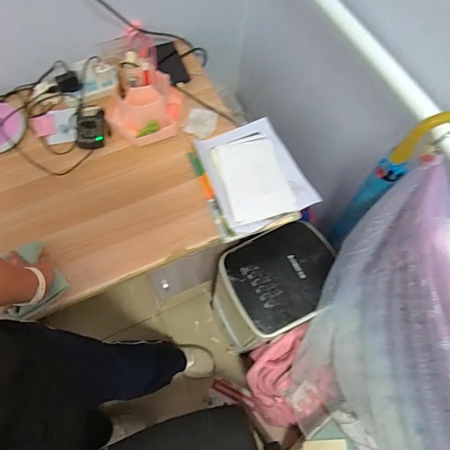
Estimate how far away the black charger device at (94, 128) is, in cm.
89.8
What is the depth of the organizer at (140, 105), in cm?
86.2
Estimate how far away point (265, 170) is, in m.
0.822
